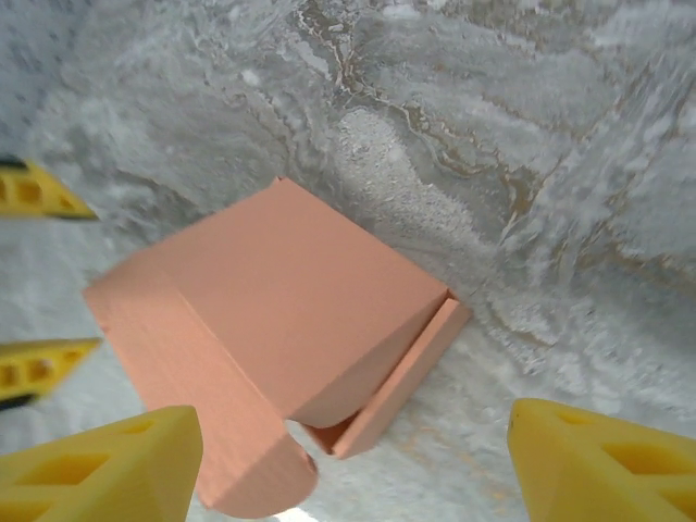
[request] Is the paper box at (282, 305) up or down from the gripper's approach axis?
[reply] To aim directly at the paper box at (282, 305), the end effector must shift, in its own frame, down.
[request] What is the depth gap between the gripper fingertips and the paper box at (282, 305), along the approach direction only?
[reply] The axial distance from the jaws to the paper box at (282, 305) is 110 millimeters.
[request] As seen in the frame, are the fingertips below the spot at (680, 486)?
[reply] No.
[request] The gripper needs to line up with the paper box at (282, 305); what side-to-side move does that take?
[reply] Relative to the jaws, the side-to-side position of the paper box at (282, 305) is 34 millimeters left.
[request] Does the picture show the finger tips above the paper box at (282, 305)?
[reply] No.
